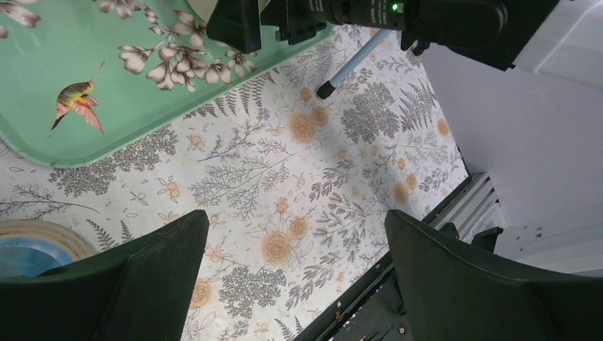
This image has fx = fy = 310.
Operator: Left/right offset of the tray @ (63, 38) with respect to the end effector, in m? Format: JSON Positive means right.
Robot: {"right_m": -0.232}
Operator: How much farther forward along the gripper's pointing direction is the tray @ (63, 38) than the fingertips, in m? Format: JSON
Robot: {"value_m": 0.209}
